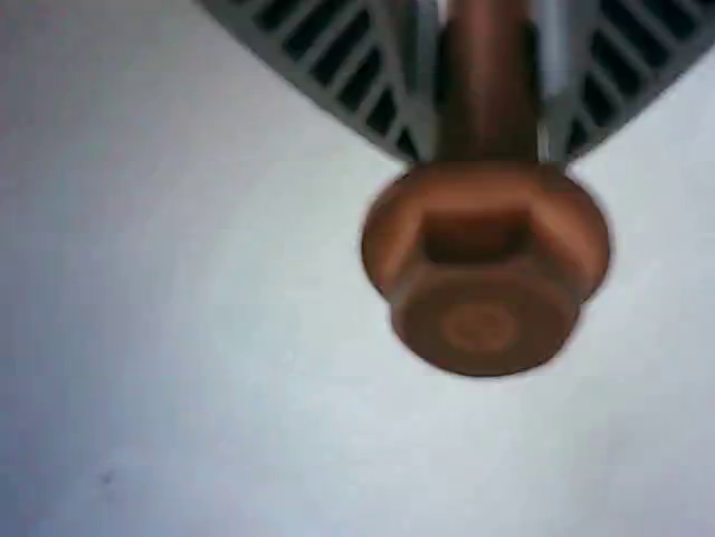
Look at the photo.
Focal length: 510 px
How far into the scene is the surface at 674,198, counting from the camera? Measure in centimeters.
17.9 cm
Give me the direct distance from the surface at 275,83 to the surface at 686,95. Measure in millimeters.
132 mm
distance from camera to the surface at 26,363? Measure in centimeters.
22.7 cm
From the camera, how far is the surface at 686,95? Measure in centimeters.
16.3 cm
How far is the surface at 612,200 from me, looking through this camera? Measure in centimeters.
18.1 cm
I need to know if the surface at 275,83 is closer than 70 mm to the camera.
no
